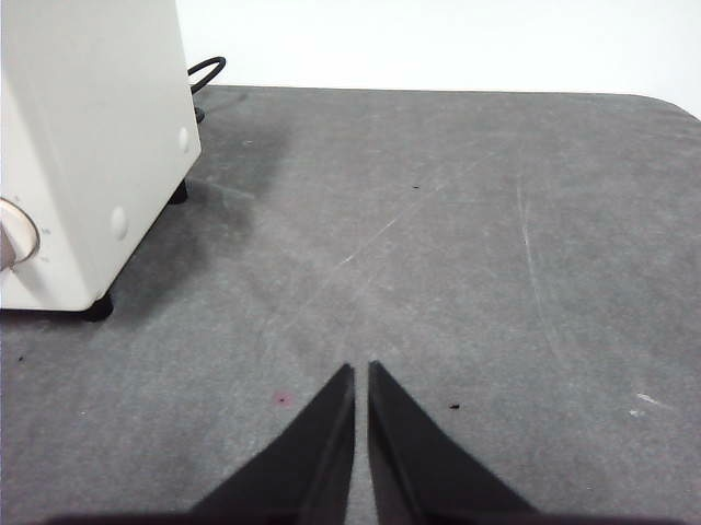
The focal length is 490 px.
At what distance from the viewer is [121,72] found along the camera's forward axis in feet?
0.904

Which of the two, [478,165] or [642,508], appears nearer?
[642,508]

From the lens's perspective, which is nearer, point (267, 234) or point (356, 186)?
point (267, 234)

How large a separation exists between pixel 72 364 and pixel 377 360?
163mm

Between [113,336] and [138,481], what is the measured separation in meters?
0.098

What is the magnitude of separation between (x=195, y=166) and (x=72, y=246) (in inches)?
9.38

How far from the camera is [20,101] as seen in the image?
19.8cm

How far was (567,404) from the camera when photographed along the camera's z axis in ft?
0.830

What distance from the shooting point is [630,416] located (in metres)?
0.248

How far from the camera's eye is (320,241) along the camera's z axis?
369 mm

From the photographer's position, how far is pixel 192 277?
33.0cm

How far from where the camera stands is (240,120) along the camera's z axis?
1.843 feet

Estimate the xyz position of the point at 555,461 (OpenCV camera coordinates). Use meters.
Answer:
(0.090, 0.092, 0.227)

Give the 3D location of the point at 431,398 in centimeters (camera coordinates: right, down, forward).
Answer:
(3.7, 7.1, 25.3)

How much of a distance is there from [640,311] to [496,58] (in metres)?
0.433

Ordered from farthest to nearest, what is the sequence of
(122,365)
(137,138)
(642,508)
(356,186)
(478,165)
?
(478,165) > (356,186) > (137,138) > (122,365) > (642,508)

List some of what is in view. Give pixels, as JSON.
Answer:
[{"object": "black power cord", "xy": [222, 62]}]

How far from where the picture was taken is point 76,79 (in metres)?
0.234
